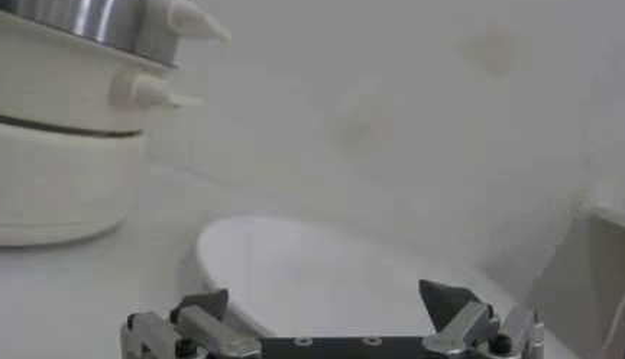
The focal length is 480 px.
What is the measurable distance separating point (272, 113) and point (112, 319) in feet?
1.579

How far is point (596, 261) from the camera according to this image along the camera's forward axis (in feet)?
2.591

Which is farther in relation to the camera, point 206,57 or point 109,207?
point 206,57

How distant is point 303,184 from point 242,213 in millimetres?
163

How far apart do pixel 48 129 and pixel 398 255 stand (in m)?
0.453

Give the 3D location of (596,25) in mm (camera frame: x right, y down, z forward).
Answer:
(440, -238, 740)

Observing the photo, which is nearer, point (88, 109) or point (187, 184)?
point (88, 109)

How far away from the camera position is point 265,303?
35.6 centimetres

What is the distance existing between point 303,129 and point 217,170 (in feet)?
0.472

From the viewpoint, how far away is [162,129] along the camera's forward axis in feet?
2.339

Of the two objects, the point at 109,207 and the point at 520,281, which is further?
the point at 520,281

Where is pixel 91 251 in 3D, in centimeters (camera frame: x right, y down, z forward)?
(-16.7, 5.4, 35.6)

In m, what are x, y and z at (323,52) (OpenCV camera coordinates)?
(0.016, -0.189, 0.717)

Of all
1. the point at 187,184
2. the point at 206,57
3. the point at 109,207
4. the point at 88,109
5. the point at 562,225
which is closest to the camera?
the point at 88,109

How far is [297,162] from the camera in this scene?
0.734 metres

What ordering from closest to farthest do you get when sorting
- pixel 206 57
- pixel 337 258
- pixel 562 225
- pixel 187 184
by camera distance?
pixel 337 258 < pixel 187 184 < pixel 206 57 < pixel 562 225

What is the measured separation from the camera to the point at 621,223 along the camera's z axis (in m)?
0.700

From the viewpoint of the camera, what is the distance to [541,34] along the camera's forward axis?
73.6 cm

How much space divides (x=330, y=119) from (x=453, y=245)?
0.285m

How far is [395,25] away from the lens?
0.719 m

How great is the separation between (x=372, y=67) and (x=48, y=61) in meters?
0.518

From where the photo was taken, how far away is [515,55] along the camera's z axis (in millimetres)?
738

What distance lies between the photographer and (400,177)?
2.460ft
